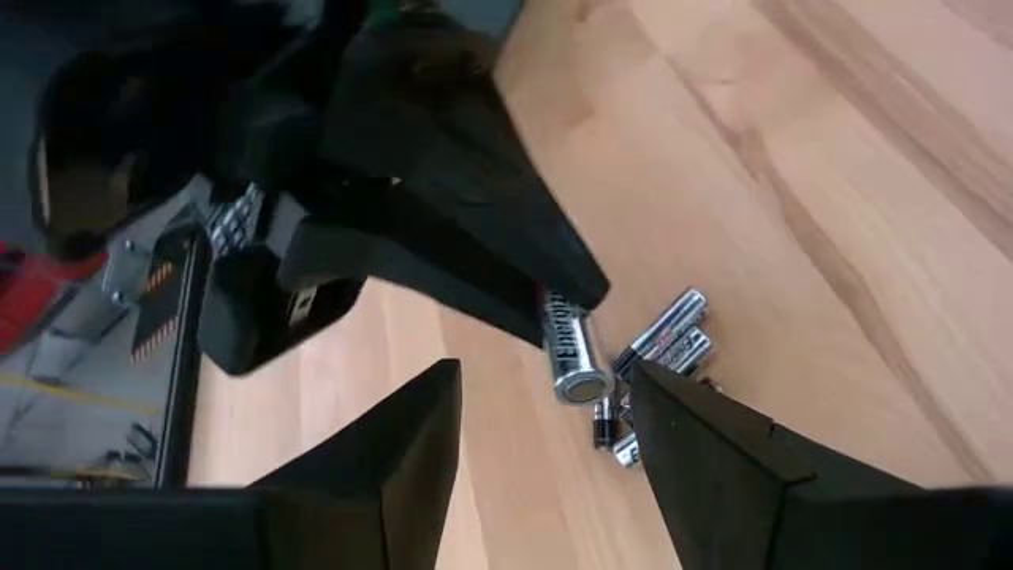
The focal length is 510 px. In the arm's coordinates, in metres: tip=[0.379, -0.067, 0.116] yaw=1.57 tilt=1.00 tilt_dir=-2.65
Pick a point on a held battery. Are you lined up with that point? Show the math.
Held battery: pixel (572, 352)
Going straight down, the gripper lands at: (579, 390)
Error right in the image ~ -0.001 m
Error up in the image ~ 0.010 m
Image right, in the arm's axes = (cos(yaw), sin(yaw)) = (cos(1.57), sin(1.57)) = (0.001, 1.000)
Image up, in the arm's axes = (-sin(yaw), cos(yaw)) = (-1.000, 0.001)
Move = error right * image right + error up * image up = -0.001 * (0.001, 1.000) + 0.010 * (-1.000, 0.001) = (-0.010, -0.001) m
Target = tip + move = (0.379, -0.067) + (-0.010, -0.001) = (0.369, -0.068) m
Length of the move = sqrt((-0.010)**2 + (-0.001)**2) = 0.010 m
Lined up (within 0.02 m)? 0.010 < 0.02, so yes
